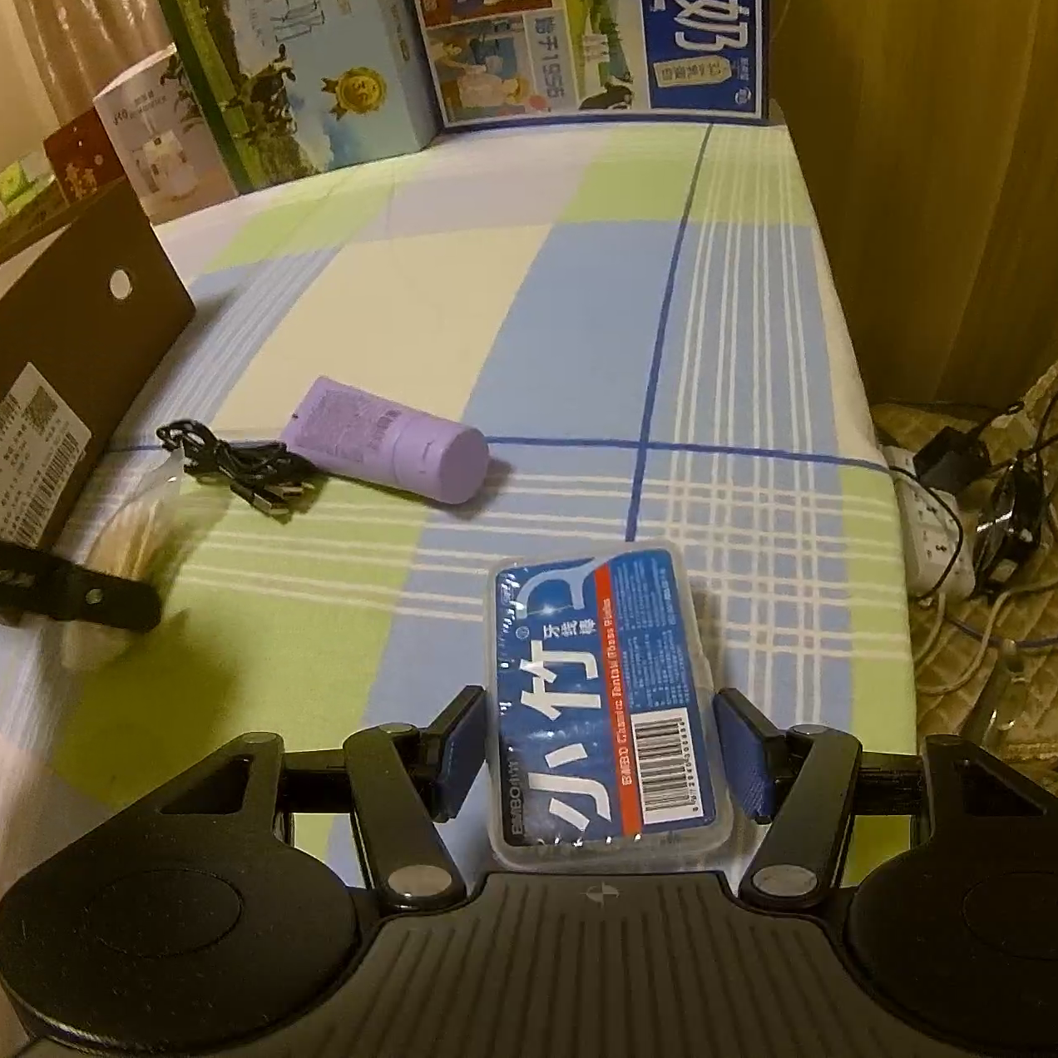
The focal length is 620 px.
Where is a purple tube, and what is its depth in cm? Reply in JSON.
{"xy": [351, 432], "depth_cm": 22.2}
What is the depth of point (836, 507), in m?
0.20
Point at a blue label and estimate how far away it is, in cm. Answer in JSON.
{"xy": [600, 733], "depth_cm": 12.5}
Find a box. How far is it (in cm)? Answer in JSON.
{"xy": [309, 72], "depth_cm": 35.3}
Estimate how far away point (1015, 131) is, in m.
0.41
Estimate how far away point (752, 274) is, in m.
0.28
